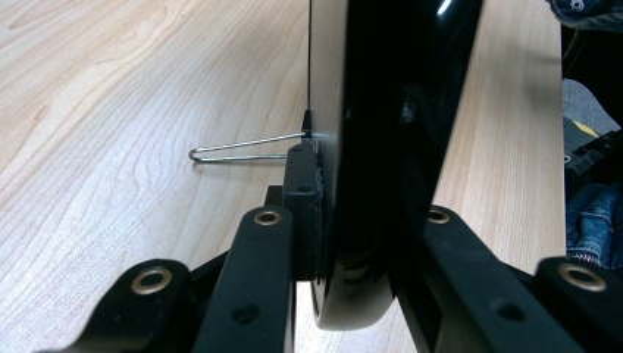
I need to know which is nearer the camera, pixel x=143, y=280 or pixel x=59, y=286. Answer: Pixel x=143, y=280.
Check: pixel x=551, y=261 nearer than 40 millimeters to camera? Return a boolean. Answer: False
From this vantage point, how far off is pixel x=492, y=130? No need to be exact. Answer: 269 millimeters.
